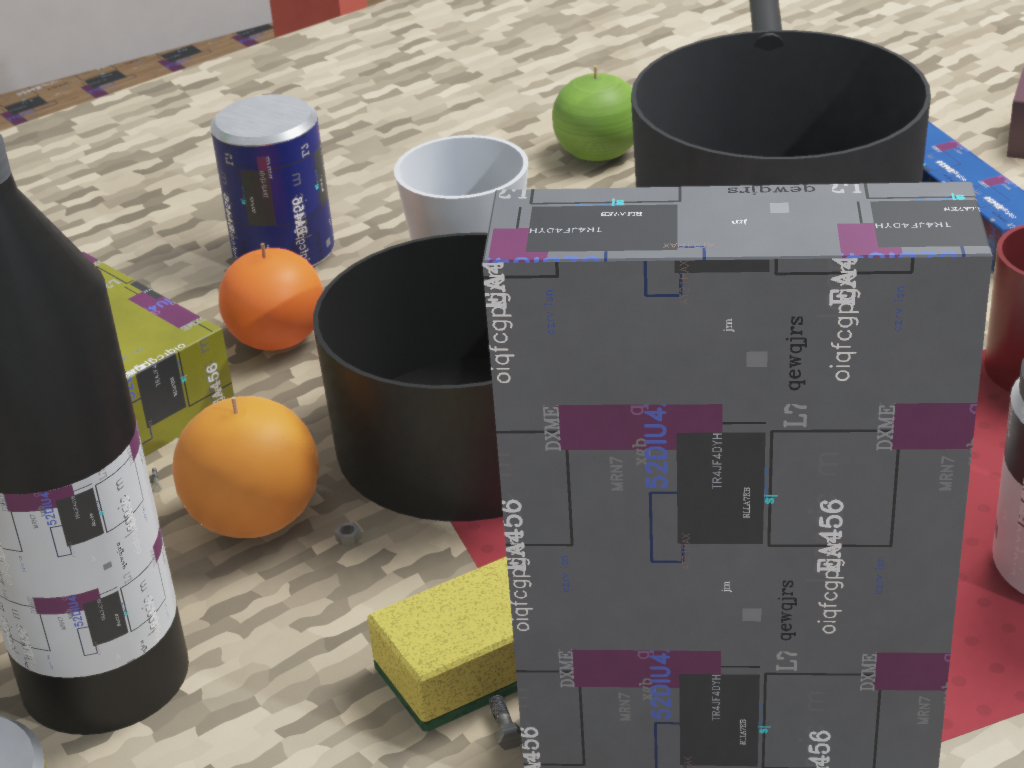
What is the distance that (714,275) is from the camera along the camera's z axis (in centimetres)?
68.2

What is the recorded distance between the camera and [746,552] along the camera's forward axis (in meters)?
0.76

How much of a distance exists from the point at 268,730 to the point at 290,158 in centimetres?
45.8

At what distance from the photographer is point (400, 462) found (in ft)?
3.32

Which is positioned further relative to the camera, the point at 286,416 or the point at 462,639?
the point at 286,416

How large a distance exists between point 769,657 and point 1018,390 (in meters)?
0.22

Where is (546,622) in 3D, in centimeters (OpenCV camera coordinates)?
(1.5, 10.5, 79.0)

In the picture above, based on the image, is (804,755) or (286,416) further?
(286,416)

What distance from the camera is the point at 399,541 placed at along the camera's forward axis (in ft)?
3.34

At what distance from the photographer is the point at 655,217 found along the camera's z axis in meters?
0.71

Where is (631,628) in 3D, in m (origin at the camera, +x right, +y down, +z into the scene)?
(0.053, 0.108, 0.789)

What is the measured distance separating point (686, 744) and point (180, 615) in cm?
30.4

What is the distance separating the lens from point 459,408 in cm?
98.0

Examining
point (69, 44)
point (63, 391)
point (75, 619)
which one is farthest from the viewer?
point (69, 44)

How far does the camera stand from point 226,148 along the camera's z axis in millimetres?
1217

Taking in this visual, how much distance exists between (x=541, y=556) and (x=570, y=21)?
0.93 meters

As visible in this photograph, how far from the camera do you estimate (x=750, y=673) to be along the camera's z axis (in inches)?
31.43
